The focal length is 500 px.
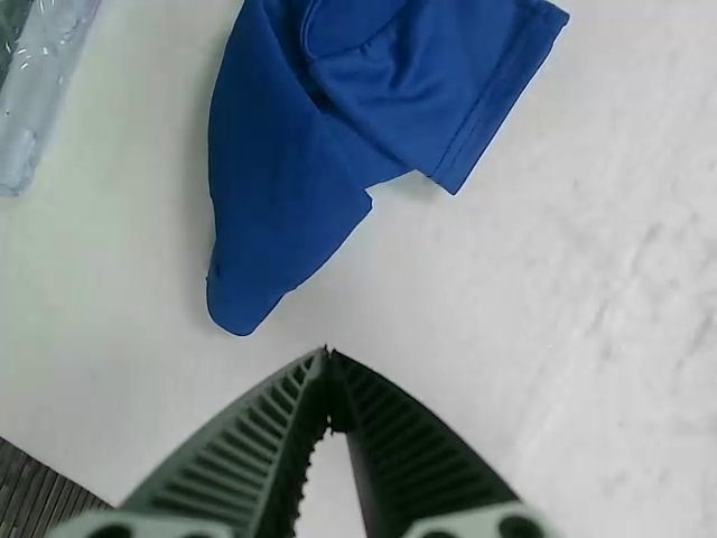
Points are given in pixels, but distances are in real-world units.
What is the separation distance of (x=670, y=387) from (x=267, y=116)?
0.814 feet

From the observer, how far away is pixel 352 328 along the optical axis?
295mm

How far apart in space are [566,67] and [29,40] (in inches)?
12.38

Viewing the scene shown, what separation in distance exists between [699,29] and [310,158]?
21.2 cm

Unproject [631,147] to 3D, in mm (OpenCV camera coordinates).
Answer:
(142, -64, 267)

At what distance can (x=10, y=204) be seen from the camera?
0.341 m

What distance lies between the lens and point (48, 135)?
1.097 feet

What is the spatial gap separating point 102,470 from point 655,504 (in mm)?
325

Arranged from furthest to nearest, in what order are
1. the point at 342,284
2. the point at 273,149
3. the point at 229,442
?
the point at 342,284 > the point at 273,149 > the point at 229,442

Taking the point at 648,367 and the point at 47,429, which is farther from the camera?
the point at 47,429

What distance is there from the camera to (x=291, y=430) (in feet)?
0.319

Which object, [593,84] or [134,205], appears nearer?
[593,84]

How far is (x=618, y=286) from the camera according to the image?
0.267 metres

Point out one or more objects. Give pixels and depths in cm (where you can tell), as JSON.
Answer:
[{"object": "blue shirt", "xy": [337, 135], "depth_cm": 25.3}, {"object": "clear plastic sheet", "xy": [39, 79]}]

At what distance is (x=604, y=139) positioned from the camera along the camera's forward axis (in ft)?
0.883

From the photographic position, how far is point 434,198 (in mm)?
286

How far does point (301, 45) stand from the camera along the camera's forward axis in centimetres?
24.4

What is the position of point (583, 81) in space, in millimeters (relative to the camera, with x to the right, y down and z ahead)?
(119, -101, 272)
